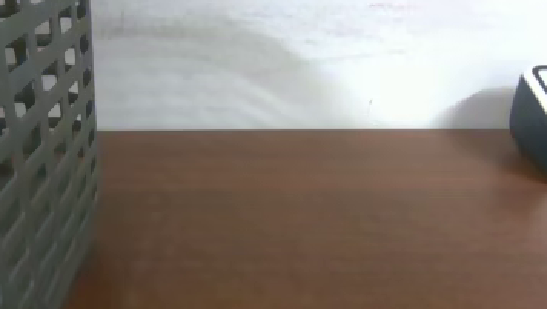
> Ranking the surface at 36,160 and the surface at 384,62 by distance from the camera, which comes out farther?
The surface at 384,62.
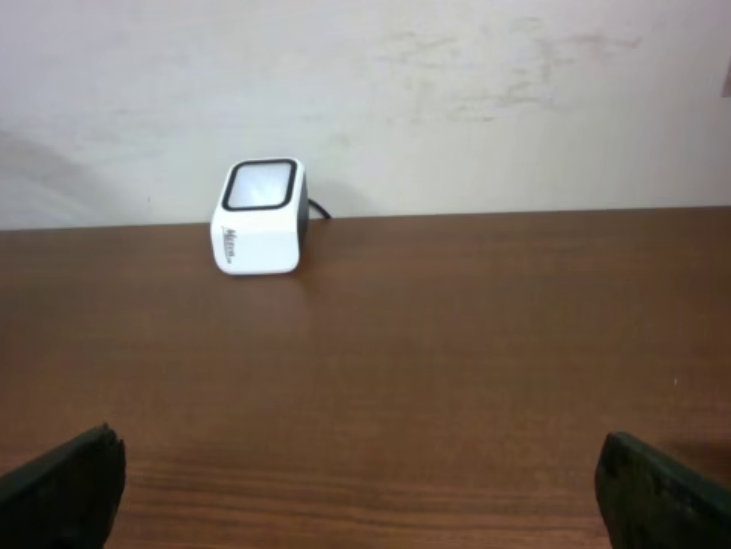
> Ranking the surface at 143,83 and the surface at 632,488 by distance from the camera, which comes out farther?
The surface at 143,83.
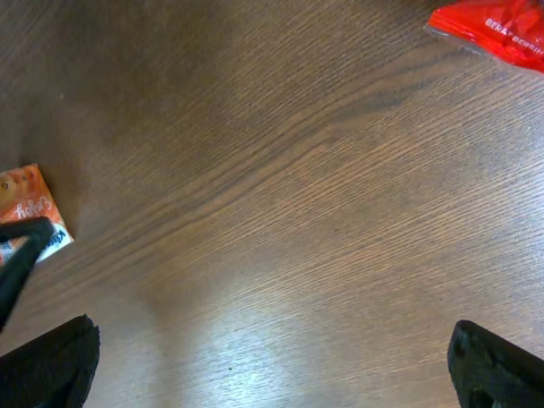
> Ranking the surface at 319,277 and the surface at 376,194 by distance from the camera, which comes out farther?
The surface at 319,277.
